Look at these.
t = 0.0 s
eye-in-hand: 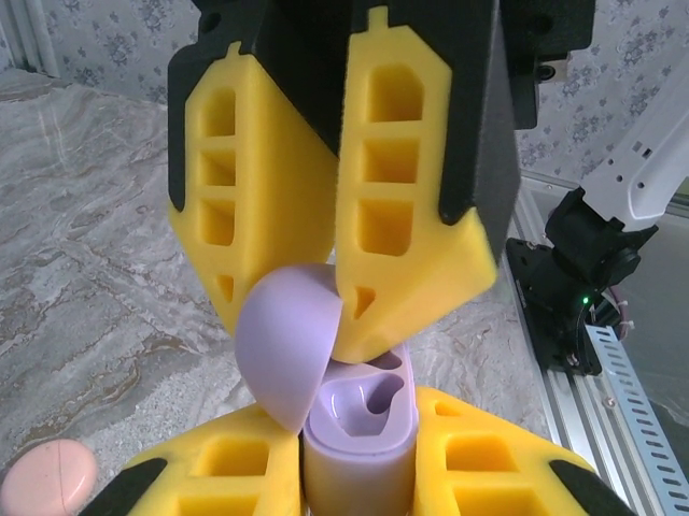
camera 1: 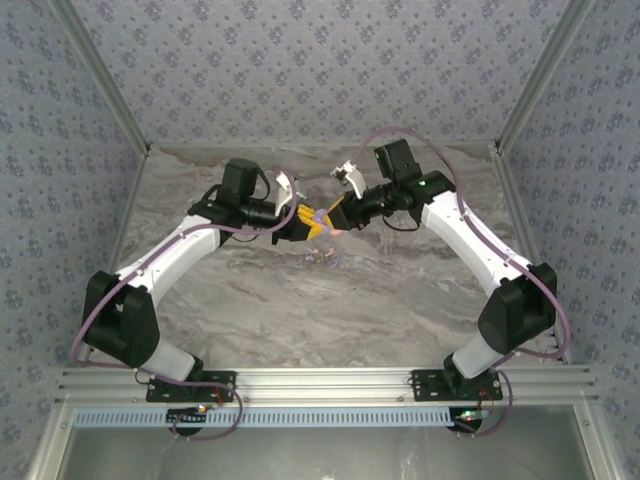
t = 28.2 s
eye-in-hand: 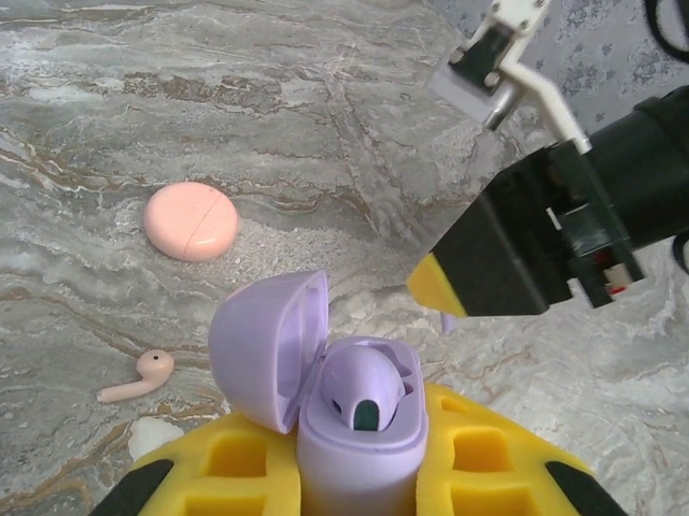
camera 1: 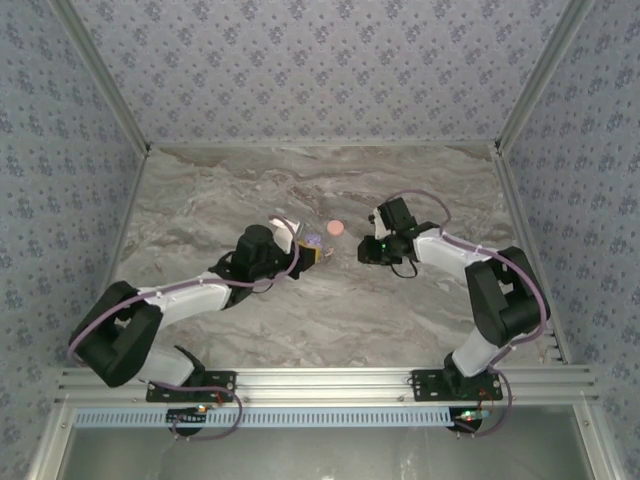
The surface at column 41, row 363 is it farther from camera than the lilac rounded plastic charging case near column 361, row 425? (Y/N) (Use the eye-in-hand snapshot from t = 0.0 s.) Y.
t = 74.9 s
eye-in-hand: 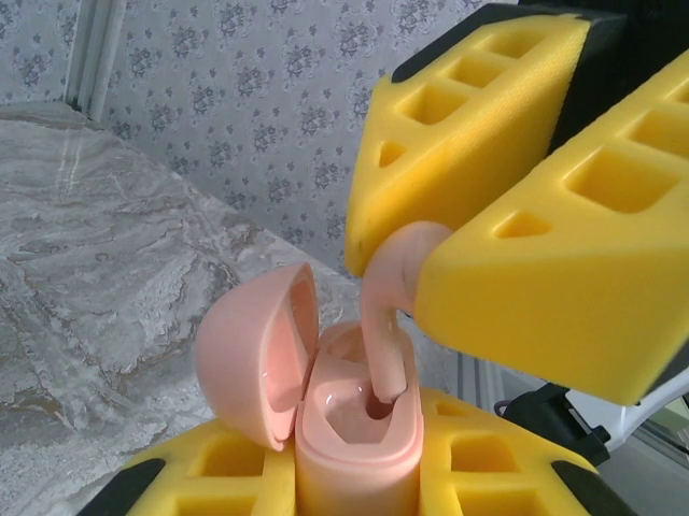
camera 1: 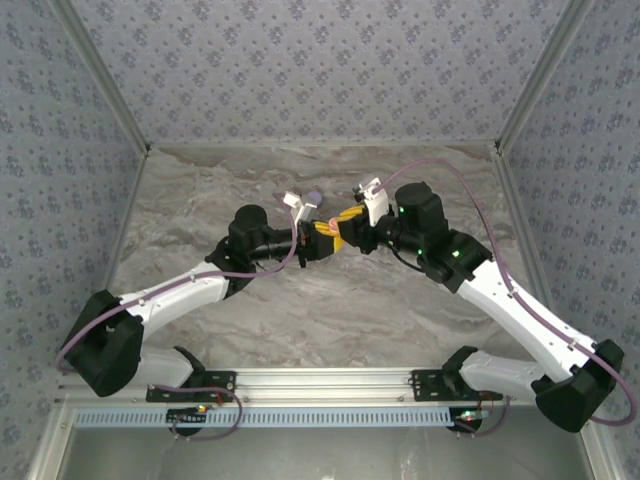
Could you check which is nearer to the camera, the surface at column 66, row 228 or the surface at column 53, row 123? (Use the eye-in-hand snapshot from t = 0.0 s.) The surface at column 66, row 228.
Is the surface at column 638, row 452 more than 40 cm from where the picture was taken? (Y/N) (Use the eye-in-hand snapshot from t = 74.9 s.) Y.
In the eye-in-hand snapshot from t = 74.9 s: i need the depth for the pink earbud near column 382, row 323 7.0 cm.
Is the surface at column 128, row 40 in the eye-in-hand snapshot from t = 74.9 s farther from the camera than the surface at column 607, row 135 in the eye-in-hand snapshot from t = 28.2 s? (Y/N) Y.
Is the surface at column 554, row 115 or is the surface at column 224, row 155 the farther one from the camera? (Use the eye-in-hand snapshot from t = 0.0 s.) The surface at column 554, row 115.
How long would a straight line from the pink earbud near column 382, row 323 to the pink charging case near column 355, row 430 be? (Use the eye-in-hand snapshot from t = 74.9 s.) 1.9 cm.
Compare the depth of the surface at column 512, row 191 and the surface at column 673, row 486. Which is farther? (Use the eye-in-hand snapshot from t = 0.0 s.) The surface at column 673, row 486.
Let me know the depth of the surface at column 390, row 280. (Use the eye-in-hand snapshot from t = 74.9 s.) 6.3 cm.
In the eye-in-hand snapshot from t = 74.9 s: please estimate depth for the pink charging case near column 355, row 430 7.1 cm.
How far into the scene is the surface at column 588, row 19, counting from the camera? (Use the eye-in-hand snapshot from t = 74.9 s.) 8.5 cm.
